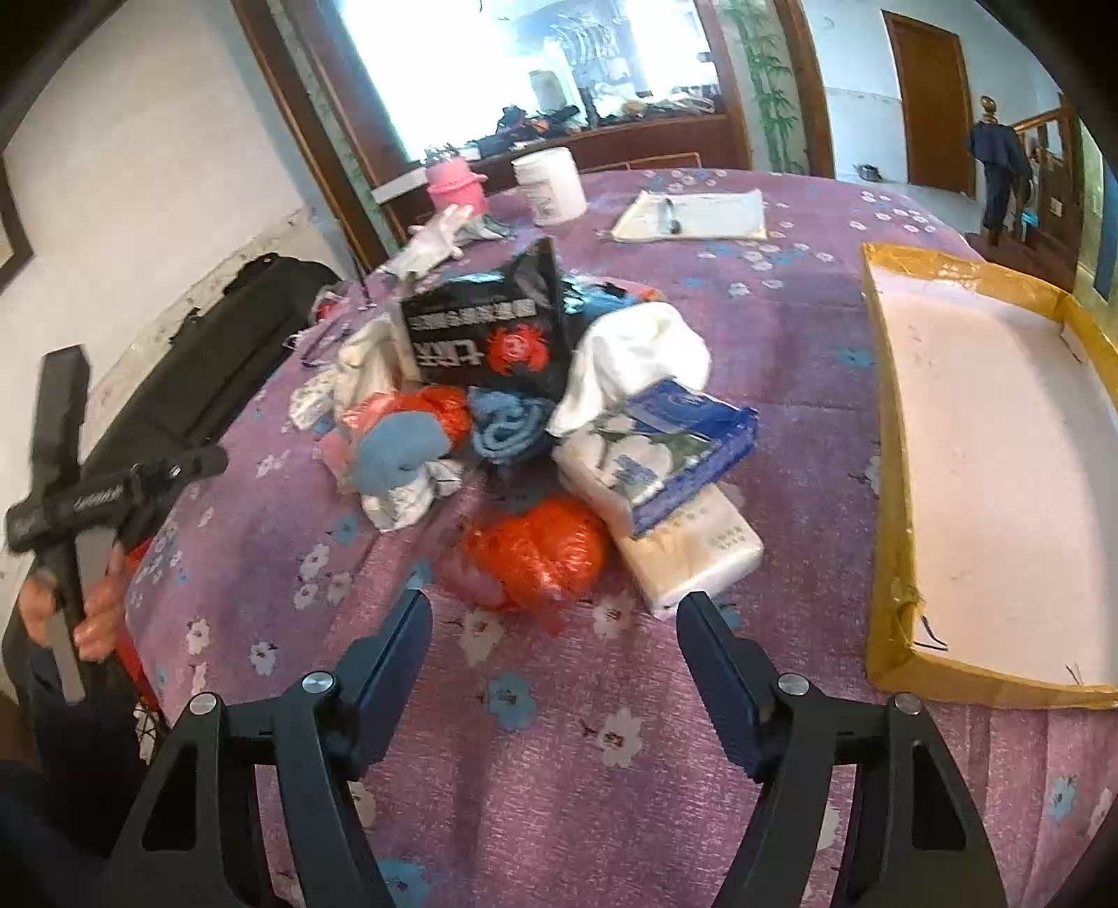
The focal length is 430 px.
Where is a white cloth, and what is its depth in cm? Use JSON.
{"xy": [643, 357], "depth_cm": 19.0}
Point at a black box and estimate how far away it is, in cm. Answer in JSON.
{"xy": [490, 329], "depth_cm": 17.8}
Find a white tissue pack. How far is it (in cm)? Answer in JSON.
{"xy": [692, 559], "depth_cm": 14.9}
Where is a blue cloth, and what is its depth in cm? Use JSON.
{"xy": [504, 427], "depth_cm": 19.5}
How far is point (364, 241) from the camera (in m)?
1.470
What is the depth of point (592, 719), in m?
0.142
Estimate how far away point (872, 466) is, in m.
0.166
